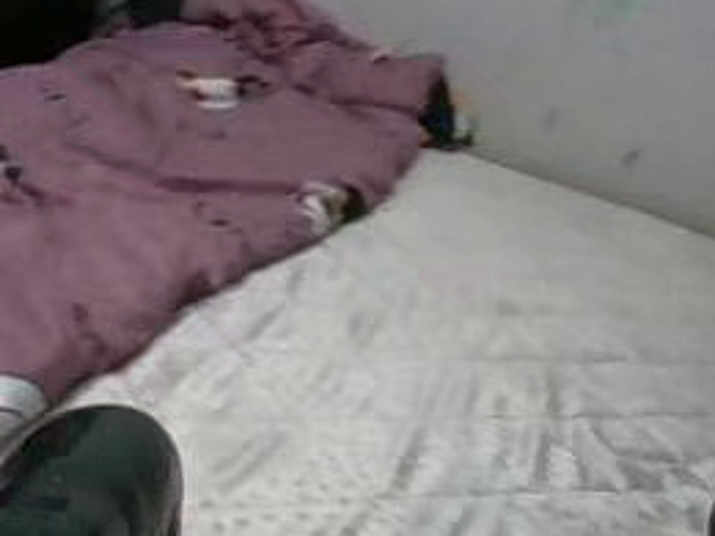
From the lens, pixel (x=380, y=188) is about 119.8 centimeters away.
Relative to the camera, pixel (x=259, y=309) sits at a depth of 85.1 centimeters.
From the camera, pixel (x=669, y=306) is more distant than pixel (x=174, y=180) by 15.9 centimeters.
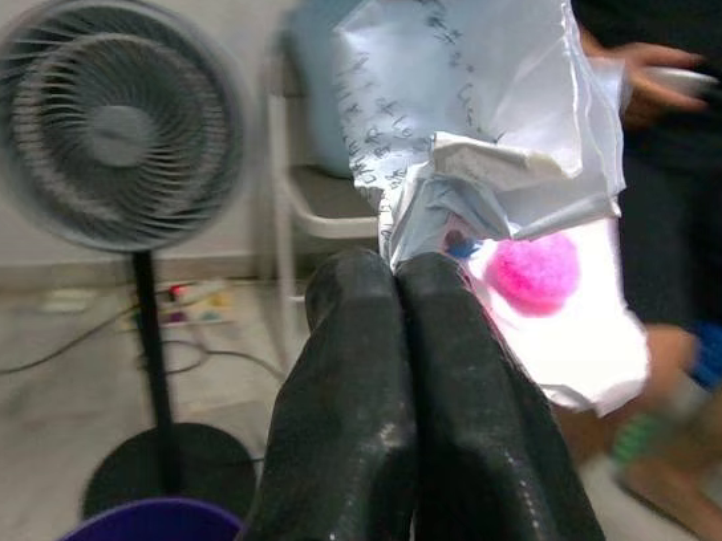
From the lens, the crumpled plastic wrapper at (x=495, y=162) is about 10.7 centimeters away.
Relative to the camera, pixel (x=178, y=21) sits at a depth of 52.4 centimeters.
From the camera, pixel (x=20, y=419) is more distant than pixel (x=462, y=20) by 88.7 centimeters.
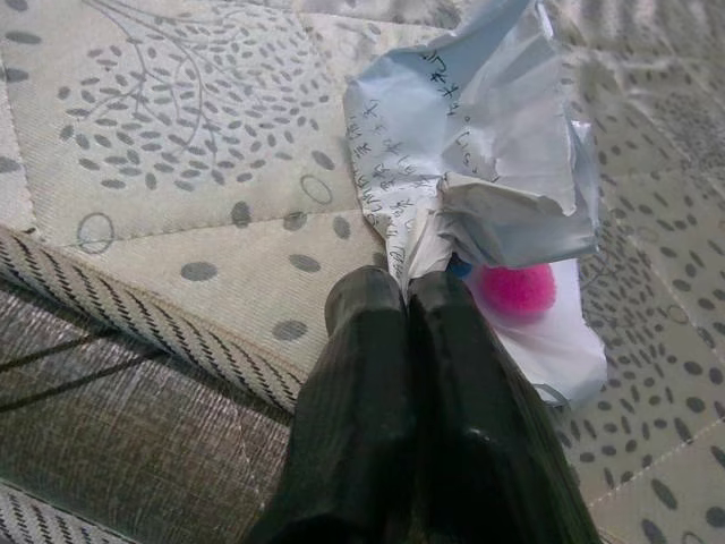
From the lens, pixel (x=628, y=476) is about 12.4 centimeters away.
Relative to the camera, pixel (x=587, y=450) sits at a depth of 12.3 centimeters.
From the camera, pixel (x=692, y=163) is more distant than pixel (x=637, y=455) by 11.6 centimeters.
